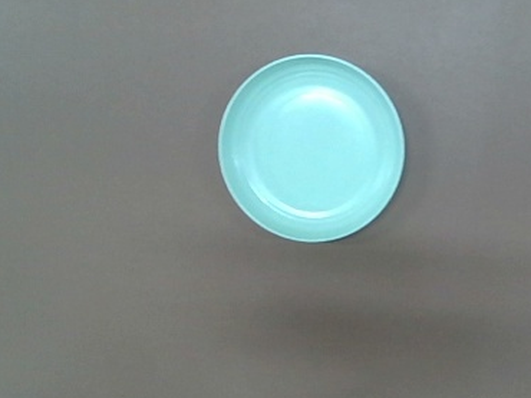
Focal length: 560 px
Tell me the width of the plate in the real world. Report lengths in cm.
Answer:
19.8 centimetres
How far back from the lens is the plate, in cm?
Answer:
60.5 centimetres
